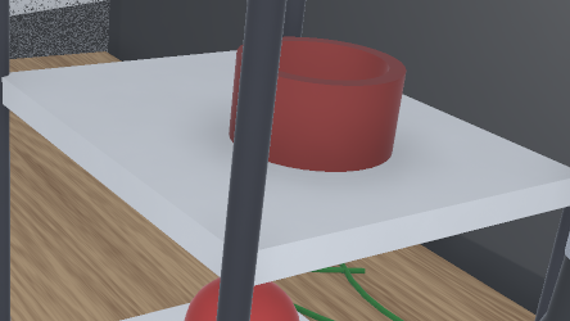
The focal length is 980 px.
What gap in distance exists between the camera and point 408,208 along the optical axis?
0.494m

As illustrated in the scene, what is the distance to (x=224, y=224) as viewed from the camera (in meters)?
0.453

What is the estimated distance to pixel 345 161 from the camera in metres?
0.529

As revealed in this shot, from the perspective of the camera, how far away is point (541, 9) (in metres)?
0.855

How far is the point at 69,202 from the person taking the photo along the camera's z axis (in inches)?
39.15

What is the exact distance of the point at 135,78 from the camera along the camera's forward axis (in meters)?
0.645

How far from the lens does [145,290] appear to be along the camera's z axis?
2.769ft

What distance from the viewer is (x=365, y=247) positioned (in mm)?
475
